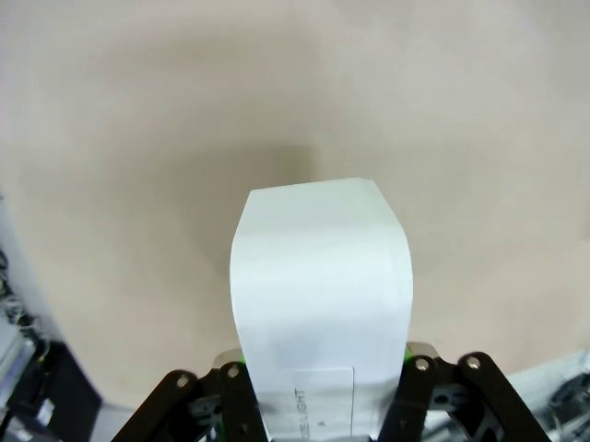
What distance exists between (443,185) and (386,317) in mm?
148

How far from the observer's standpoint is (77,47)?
5.32 inches

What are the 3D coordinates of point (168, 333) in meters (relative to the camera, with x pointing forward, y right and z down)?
(0.241, -0.105, 0.075)

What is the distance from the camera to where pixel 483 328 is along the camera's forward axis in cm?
27.4

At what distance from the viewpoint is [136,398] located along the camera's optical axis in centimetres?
28.0

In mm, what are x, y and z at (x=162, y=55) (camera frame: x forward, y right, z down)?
(147, -73, -96)

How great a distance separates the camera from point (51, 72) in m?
0.139

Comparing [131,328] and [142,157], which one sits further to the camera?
[131,328]

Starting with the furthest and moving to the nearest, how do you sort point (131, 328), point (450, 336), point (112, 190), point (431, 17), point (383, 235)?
point (450, 336), point (131, 328), point (112, 190), point (431, 17), point (383, 235)

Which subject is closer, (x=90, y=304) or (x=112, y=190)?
(x=112, y=190)

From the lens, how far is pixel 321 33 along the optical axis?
14.9cm

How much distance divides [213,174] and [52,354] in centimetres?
25.1

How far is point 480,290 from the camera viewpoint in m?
0.250

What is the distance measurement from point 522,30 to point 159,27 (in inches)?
8.47

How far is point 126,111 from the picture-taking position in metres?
0.159

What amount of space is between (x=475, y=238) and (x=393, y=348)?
174mm

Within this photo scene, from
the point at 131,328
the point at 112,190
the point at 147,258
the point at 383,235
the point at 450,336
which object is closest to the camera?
the point at 383,235

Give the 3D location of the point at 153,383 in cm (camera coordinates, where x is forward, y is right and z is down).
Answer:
(27.0, -13.8, 13.6)

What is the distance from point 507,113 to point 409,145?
7.4 centimetres

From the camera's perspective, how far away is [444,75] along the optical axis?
0.164 metres

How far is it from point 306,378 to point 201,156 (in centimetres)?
13.6

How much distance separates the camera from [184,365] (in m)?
0.259

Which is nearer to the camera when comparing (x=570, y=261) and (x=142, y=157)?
(x=142, y=157)
